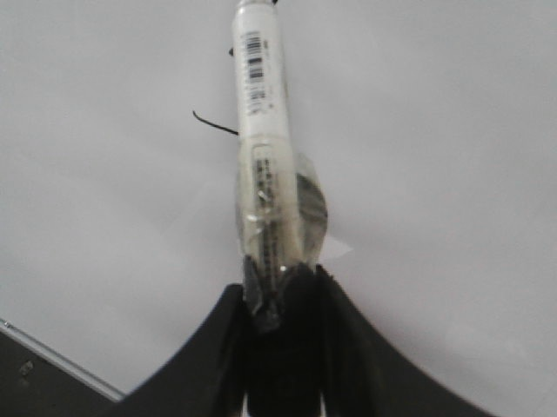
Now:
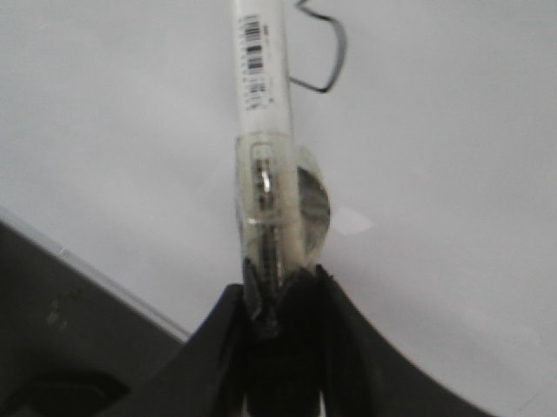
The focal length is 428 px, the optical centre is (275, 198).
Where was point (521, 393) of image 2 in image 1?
out of view
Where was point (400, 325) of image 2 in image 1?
hidden
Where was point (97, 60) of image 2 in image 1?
[21, 122]
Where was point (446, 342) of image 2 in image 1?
hidden
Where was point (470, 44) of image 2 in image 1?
[388, 89]
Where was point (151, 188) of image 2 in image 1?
[92, 249]
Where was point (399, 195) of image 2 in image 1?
[343, 243]
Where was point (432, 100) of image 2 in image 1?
[360, 146]
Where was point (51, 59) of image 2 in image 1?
out of view
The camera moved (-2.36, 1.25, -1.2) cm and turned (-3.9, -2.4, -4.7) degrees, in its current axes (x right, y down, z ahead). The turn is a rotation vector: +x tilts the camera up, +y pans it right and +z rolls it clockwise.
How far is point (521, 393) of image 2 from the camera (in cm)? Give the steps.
Match in image 1: out of view, so can't triangulate
Depth: about 24.6 cm
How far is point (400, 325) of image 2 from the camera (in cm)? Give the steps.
Match in image 1: hidden, so can't triangulate
Depth: about 26.3 cm
